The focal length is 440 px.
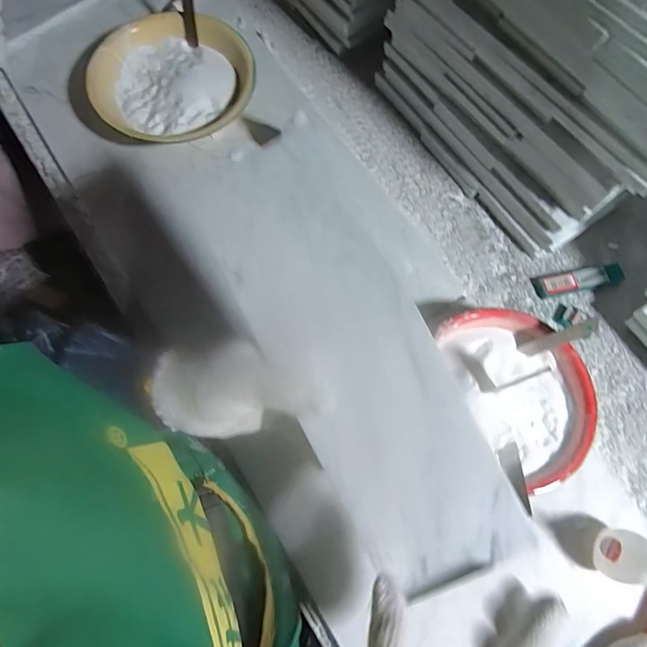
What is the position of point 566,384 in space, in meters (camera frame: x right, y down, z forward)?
(0.233, 0.059, 0.424)

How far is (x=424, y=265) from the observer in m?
0.498

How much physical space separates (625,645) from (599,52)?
491mm

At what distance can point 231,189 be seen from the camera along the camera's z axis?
290 millimetres

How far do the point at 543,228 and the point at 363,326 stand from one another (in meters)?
0.318

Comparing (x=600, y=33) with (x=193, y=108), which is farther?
(x=193, y=108)

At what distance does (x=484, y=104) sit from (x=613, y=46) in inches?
5.72

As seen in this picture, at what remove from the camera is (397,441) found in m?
0.277

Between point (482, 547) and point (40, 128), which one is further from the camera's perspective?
point (40, 128)

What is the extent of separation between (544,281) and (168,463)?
0.433 m

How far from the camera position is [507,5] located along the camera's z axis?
15.16 inches

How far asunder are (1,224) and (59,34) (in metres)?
0.272

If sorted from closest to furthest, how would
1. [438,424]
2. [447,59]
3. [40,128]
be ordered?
1. [438,424]
2. [447,59]
3. [40,128]

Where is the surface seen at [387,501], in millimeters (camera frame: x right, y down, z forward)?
(41, 114, 283)

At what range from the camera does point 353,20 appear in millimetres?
543

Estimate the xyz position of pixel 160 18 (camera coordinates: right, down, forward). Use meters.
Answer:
(-0.199, -0.374, 0.541)

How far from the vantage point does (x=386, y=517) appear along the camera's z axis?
0.927ft

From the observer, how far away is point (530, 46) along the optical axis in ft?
1.288

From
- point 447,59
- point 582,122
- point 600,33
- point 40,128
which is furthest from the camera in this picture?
point 40,128

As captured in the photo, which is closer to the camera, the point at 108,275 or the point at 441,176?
the point at 108,275

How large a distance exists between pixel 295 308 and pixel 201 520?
14.8 centimetres

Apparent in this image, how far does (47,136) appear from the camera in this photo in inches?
21.37

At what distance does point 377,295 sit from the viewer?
27.9 centimetres
